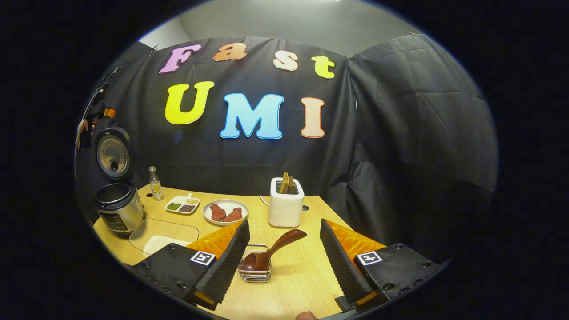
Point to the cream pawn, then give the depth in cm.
Not in the image.

At which pixel can you see a white toaster, and how far away, in cm?
(x=286, y=206), 46.5 cm

Determine whether the surface at (x=399, y=202) is located at a distance greater than 29 cm from the camera.
Yes.

Locate the divided sauce dish with one point.
(x=182, y=205)

Next, the distance between the surface at (x=316, y=80) and the surface at (x=251, y=75). [cm] Digits only.
44.7

